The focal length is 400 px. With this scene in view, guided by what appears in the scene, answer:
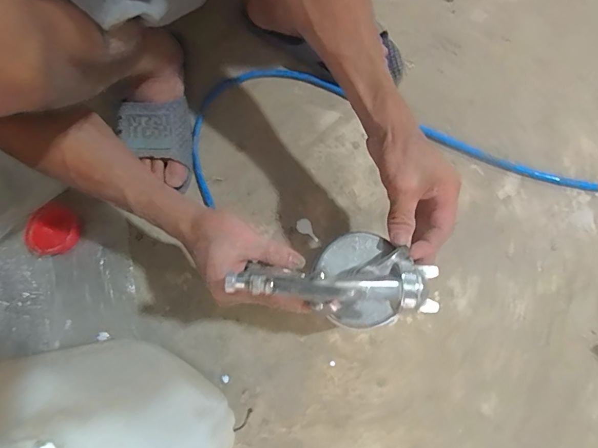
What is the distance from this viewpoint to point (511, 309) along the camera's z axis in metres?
0.500

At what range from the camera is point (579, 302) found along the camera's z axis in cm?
50.1

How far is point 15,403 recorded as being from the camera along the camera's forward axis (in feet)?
0.834

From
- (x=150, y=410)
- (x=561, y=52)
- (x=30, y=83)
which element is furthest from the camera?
(x=561, y=52)

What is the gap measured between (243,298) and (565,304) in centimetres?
41.2

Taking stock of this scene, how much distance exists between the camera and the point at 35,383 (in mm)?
274

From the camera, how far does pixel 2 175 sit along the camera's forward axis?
59.5cm

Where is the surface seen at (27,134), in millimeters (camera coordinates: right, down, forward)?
(-242, -80, 346)

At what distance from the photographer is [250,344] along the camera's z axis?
1.669ft

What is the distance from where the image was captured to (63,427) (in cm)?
25.0

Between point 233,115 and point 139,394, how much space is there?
389 millimetres

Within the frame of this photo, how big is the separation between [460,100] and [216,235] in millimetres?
410

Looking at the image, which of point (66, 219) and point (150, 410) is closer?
point (150, 410)

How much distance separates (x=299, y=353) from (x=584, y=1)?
2.116ft

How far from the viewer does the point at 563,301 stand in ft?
1.648

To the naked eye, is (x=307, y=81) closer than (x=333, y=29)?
No

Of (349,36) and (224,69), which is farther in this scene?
(224,69)

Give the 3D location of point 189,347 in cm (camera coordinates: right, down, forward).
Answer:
(-14.2, 16.0, 50.9)

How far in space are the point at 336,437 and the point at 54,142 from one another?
446 mm

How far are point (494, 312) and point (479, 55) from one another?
362 mm

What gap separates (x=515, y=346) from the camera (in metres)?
0.493

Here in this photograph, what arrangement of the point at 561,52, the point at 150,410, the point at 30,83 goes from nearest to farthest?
the point at 30,83, the point at 150,410, the point at 561,52

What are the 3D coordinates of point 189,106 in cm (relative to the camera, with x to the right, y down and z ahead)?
(-16.0, -17.2, 57.5)
